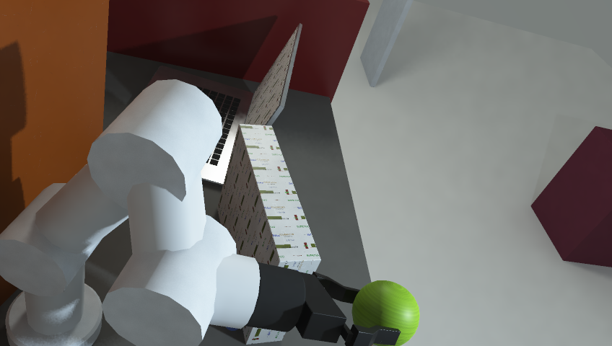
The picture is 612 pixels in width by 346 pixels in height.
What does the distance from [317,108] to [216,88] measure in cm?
26.9

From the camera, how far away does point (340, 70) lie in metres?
1.335

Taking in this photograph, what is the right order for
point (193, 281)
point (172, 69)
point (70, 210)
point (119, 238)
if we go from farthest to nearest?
point (172, 69), point (119, 238), point (70, 210), point (193, 281)

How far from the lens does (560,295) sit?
242.0cm

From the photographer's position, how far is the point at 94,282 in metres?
0.767

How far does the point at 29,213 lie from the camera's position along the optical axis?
0.555 m

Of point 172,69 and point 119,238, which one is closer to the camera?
point 119,238

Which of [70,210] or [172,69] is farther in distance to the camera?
[172,69]

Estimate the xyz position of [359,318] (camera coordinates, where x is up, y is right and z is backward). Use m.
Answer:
(-0.155, 0.057, -0.538)

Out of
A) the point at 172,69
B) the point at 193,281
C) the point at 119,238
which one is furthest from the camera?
the point at 172,69

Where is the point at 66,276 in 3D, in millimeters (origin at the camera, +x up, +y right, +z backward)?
(-111, -258, -545)

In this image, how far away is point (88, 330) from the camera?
674mm

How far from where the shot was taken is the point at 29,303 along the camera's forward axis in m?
0.622

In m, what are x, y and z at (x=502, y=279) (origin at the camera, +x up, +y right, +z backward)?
(-0.502, 0.928, -2.388)

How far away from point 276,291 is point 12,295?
461mm

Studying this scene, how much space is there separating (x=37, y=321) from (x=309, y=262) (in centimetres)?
35.1

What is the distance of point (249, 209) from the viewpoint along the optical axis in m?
0.765

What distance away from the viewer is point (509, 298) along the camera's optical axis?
2303 mm

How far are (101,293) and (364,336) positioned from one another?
45.7 centimetres

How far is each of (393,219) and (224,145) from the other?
61.02 inches

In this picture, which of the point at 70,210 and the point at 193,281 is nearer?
the point at 193,281

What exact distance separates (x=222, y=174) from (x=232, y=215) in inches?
6.98

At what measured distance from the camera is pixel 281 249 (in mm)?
654
